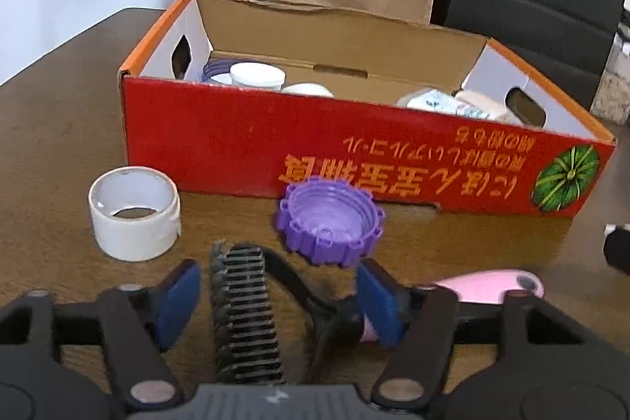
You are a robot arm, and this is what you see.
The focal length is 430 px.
If the white tape roll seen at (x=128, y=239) were slid straight toward the purple lid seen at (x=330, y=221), would it move right or left across the image?
Right
From the camera's viewpoint, would 'go right of the purple lid' be a good hint for finding the white tape roll?
No
